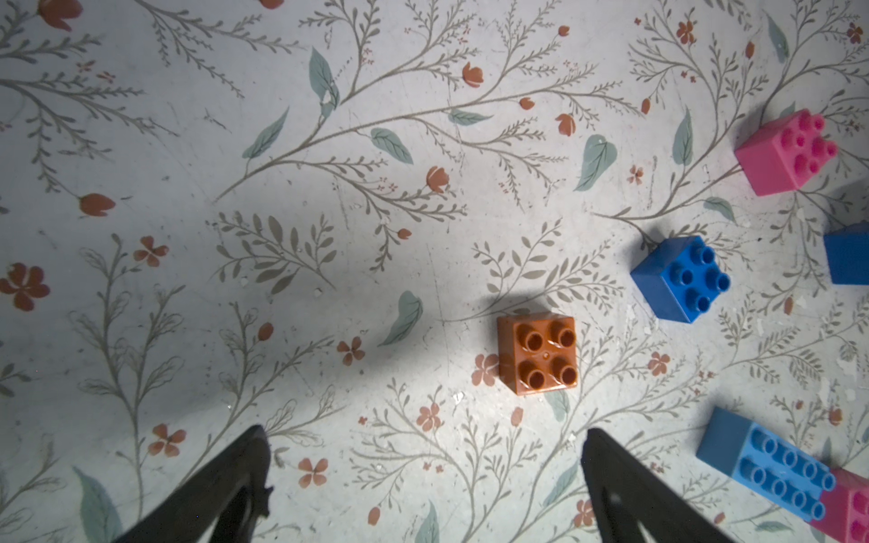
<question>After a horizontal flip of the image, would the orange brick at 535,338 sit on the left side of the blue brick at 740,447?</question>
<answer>no</answer>
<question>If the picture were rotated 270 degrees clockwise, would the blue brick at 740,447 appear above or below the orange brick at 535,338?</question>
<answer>above</answer>
